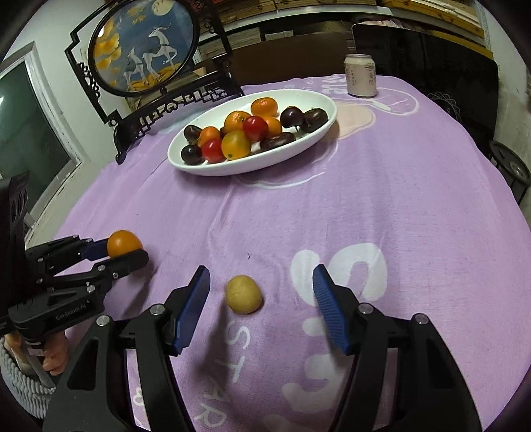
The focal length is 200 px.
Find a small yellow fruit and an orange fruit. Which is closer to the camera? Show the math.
Small yellow fruit: at (243, 294), depth ~ 12.1 cm
Orange fruit: at (124, 243), depth ~ 15.3 cm
Compare the depths: 12.1 < 15.3
Closer: small yellow fruit
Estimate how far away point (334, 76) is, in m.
0.44
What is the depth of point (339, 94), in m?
0.35
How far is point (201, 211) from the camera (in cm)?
21.3
